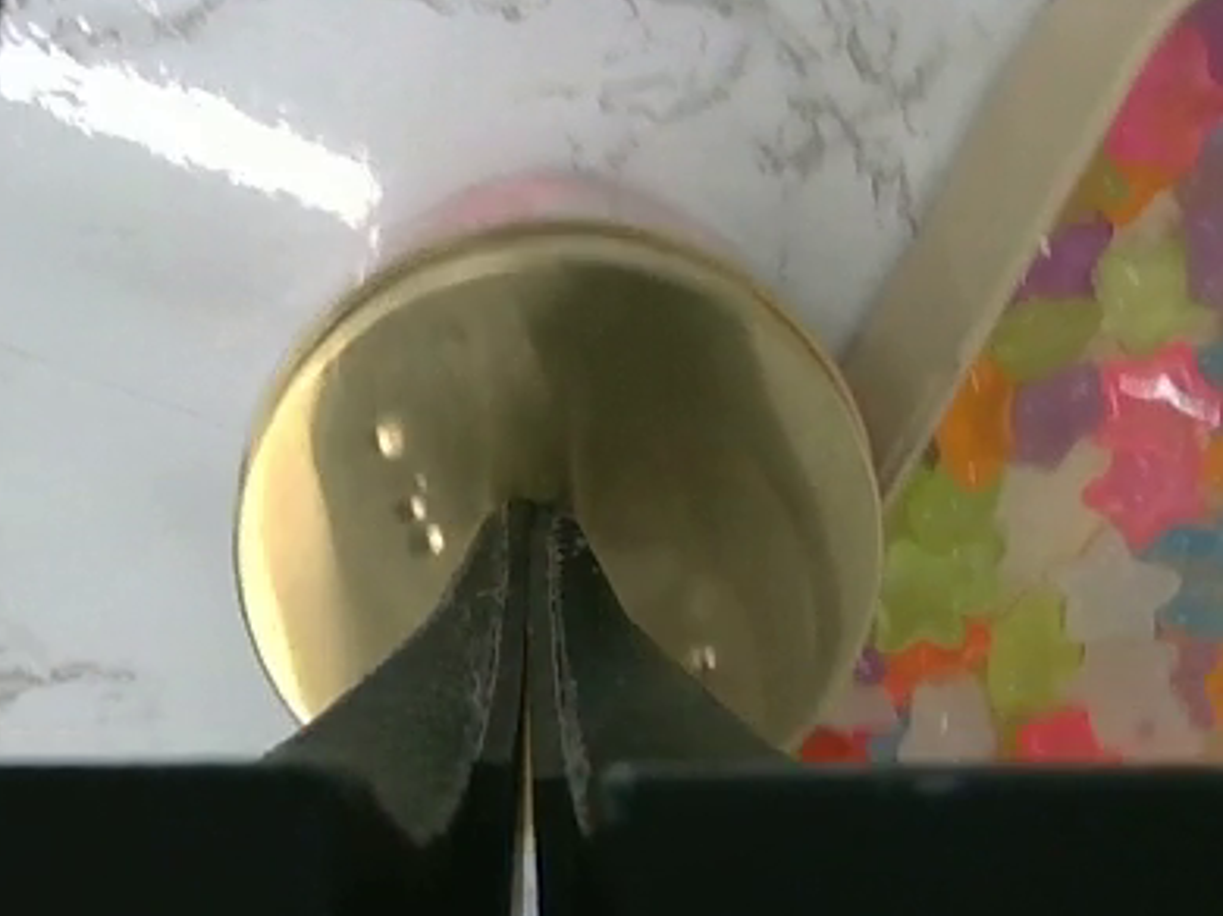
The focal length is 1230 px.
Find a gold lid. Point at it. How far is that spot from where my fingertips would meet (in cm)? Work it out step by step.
Where the fingertips would meet: at (530, 548), depth ≈ 14.9 cm
Gold lid: at (603, 371), depth ≈ 13.9 cm
Ahead = object depth - fingertip depth = 13.9 - 14.9 = -1.0 cm
Right of the fingertips ≈ 0.8 cm
Down from the fingertips ≈ -2.1 cm
Straight-line distance = sqrt(ahead^2 + right^2 + down^2) = sqrt((-1.0)^2 + 0.8^2 + (-2.1)^2) = 2.5 cm
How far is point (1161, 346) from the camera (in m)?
0.204
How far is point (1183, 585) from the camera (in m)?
0.216
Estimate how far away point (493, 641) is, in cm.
10.3
